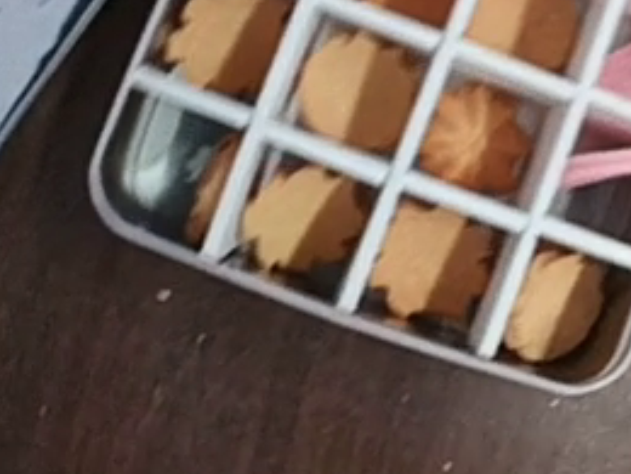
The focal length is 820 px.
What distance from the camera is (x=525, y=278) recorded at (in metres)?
0.267

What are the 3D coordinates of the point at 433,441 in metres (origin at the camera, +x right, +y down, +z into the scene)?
(0.044, 0.079, 0.308)

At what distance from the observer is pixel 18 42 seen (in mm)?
299

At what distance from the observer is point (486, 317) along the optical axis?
261 mm

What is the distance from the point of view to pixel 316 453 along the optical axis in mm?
311

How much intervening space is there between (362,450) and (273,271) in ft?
0.262

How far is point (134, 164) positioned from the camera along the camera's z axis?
0.282m

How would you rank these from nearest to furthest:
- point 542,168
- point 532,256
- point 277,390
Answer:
point 542,168 < point 532,256 < point 277,390

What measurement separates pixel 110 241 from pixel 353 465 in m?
0.125

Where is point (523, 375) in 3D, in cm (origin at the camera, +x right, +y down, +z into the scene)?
(6.4, 4.4, 24.8)

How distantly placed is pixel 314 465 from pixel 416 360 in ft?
0.189

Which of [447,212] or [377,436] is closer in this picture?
[447,212]

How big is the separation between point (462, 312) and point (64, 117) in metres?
0.165

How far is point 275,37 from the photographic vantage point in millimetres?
278

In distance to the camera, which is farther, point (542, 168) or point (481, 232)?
point (481, 232)

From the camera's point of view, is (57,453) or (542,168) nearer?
(542,168)

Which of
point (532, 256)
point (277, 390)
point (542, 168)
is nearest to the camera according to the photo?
point (542, 168)

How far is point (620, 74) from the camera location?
26.0cm

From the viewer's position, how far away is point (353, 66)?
0.901 ft

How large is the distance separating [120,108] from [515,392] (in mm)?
178

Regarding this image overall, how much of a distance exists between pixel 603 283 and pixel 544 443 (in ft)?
0.227

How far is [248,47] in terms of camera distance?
27.7cm

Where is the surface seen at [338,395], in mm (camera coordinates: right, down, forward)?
(8, 60, 308)
